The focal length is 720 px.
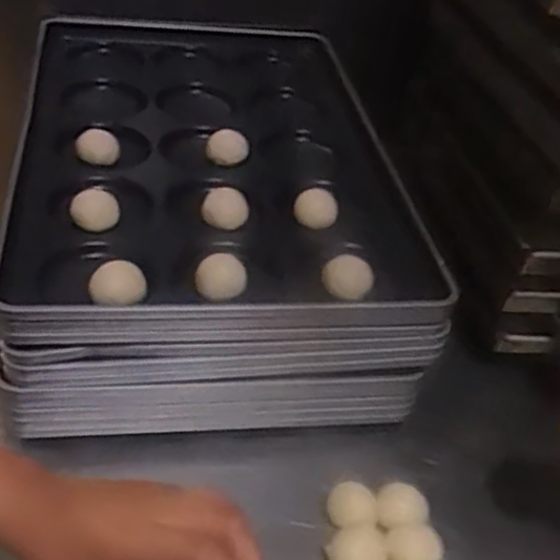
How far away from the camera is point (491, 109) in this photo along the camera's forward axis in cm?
78.8

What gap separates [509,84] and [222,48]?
1.545 feet

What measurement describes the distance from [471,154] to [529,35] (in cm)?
19.2

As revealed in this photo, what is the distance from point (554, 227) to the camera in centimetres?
71.2

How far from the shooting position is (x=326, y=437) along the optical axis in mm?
713

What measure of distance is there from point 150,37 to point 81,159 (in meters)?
0.316

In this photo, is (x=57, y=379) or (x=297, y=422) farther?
(x=297, y=422)

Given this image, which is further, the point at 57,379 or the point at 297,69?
the point at 297,69

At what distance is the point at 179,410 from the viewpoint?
0.656 metres

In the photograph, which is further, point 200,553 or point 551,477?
point 551,477

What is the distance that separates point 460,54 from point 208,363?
46.4cm

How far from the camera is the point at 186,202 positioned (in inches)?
30.23

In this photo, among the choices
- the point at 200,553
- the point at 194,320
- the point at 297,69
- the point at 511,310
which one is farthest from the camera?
the point at 297,69

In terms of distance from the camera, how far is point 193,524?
1.194 feet

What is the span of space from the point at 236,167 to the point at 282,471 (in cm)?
34.4

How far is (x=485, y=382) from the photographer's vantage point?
864 mm

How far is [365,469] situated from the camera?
27.06 inches

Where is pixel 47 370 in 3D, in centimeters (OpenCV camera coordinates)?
(-19.3, 7.5, 59.6)

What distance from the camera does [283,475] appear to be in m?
0.671

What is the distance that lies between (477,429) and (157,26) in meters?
0.709

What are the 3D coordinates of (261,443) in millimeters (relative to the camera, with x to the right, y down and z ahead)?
(-19, 162, 709)

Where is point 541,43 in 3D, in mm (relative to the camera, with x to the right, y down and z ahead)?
(226, -204, 638)

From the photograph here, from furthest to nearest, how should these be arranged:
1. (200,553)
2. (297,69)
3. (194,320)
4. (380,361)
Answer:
(297,69)
(380,361)
(194,320)
(200,553)
